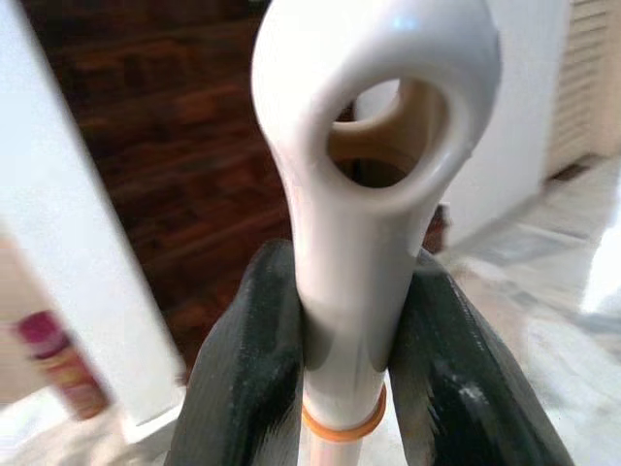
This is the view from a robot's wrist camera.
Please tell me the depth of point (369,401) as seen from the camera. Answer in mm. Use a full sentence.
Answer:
Point (369,401) is at a depth of 92 millimetres.
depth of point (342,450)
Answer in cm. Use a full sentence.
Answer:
From the lens, point (342,450) is about 10.5 centimetres away.
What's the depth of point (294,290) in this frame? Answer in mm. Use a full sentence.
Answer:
The estimated depth of point (294,290) from the camera is 72 millimetres.
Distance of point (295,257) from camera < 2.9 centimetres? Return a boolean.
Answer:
False
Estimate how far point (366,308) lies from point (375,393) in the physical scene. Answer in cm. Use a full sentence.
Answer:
As the crow flies, point (375,393) to point (366,308) is 3.5 centimetres.
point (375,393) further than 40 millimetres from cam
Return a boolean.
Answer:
True
